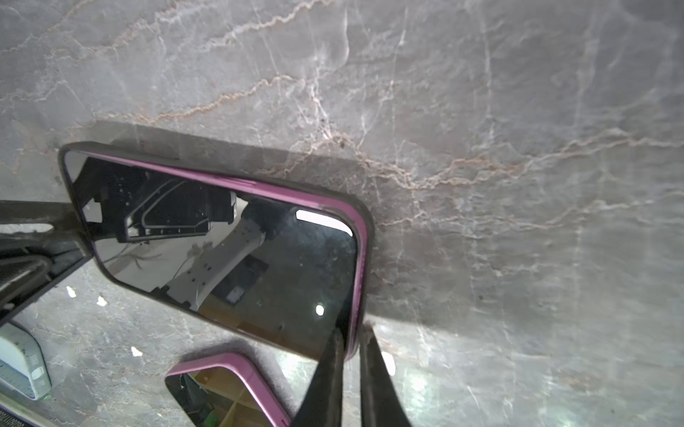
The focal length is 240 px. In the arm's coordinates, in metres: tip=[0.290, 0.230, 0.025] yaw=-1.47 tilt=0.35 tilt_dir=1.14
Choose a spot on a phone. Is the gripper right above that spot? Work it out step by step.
Phone: pixel (248, 251)
Going straight down, the gripper lands at: (351, 333)
Offset right in the image ~ -0.044 m
Offset up in the image ~ 0.030 m
Image right, in the arm's axes = (cos(yaw), sin(yaw)) = (cos(-1.47), sin(-1.47)) = (0.101, -0.995)
Image up, in the arm's axes = (-sin(yaw), cos(yaw)) = (0.995, 0.101)
Move = offset right * image right + offset up * image up = -0.044 * (0.101, -0.995) + 0.030 * (0.995, 0.101) = (0.025, 0.047) m
Target = tip + move = (0.290, 0.230) + (0.025, 0.047) = (0.315, 0.277) m
Length of the move = sqrt(0.025**2 + 0.047**2) = 0.053 m
Lined up (within 0.02 m)? 0.053 >= 0.02, so no
